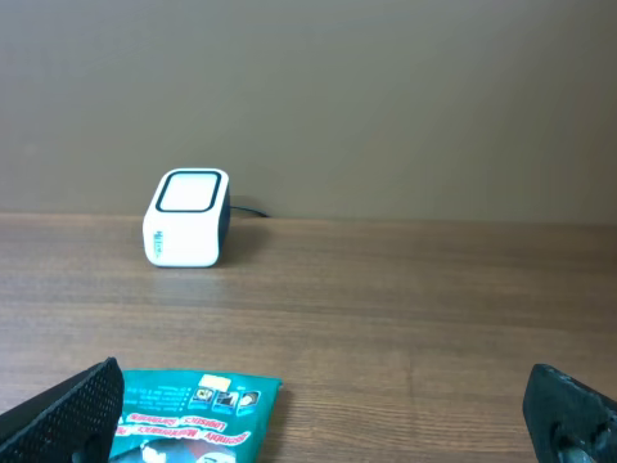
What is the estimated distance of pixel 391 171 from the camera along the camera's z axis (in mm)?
600

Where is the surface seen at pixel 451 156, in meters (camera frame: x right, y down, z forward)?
(0.204, -0.107, 0.582)

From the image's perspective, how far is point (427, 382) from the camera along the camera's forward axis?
33.6cm

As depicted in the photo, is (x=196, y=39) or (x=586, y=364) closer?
(x=586, y=364)

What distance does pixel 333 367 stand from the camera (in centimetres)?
35.5

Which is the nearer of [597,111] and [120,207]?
[597,111]

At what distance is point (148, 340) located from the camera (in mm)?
389

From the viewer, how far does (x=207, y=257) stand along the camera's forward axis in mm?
501

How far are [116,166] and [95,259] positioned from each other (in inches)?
6.50

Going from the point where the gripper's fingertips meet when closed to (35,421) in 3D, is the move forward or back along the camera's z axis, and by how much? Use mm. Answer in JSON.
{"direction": "back", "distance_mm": 26}

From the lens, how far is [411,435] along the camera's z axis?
0.291 metres

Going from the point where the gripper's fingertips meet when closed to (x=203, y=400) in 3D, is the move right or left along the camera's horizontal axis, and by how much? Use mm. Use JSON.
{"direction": "left", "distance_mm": 77}

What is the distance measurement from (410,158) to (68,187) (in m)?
0.519

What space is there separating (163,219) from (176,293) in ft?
0.303

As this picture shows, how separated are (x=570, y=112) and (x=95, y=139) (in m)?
0.665

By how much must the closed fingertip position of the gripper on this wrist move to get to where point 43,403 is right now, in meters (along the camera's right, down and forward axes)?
(-0.049, -0.005, -0.022)

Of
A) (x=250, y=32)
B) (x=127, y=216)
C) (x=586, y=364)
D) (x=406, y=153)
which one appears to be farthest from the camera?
(x=127, y=216)

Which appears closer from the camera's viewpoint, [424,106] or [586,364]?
[586,364]

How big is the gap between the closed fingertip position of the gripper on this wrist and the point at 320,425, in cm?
23.1

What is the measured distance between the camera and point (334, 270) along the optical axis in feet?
1.631

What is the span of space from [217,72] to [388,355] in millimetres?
421

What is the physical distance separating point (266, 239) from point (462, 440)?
358 mm

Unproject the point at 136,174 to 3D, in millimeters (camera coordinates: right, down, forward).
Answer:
(-256, -86, 633)

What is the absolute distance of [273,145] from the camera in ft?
1.959

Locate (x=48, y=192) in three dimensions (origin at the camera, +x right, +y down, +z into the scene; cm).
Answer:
(-40.3, -6.1, 65.7)

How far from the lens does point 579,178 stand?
0.581 metres

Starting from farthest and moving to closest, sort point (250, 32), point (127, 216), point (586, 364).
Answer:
point (127, 216)
point (250, 32)
point (586, 364)
